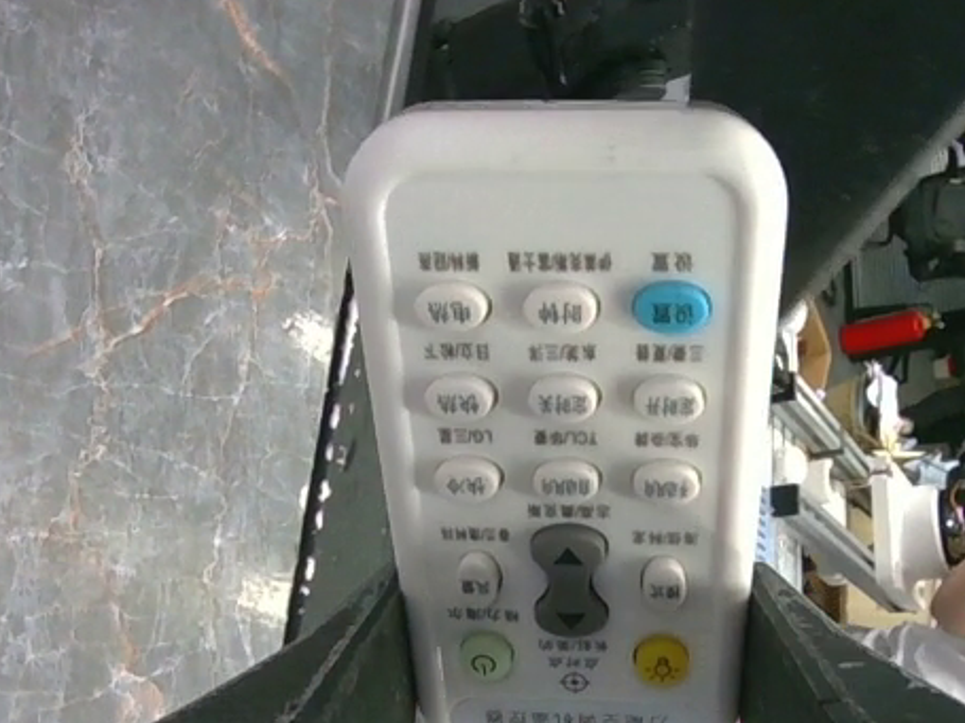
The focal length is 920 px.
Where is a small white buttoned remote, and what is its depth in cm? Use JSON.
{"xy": [571, 225], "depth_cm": 9.9}
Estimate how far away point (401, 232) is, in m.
0.10
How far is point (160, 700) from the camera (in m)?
0.31
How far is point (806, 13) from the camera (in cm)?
12.2
